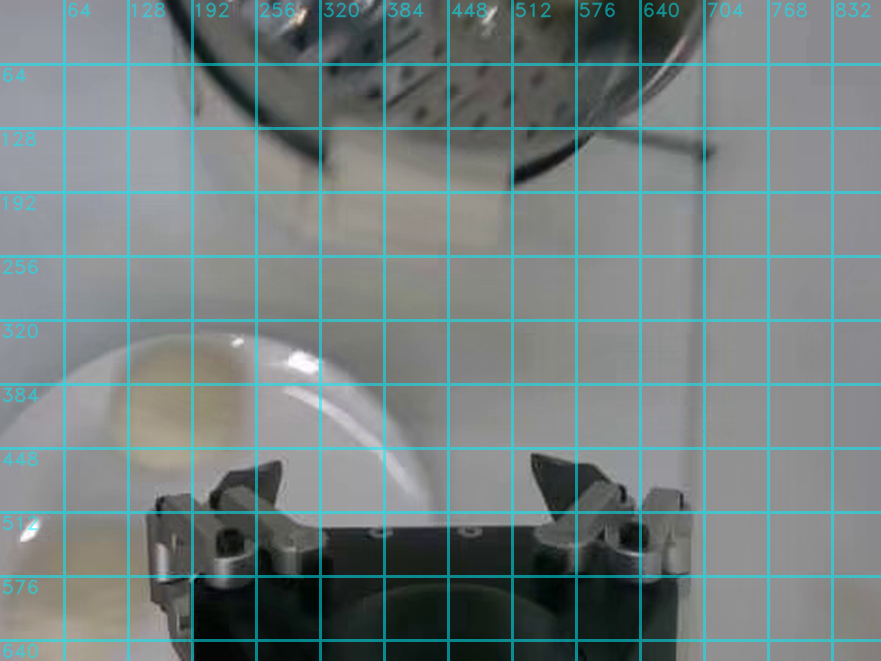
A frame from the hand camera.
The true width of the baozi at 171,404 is 85 mm.
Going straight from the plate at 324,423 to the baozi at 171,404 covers 104 mm.
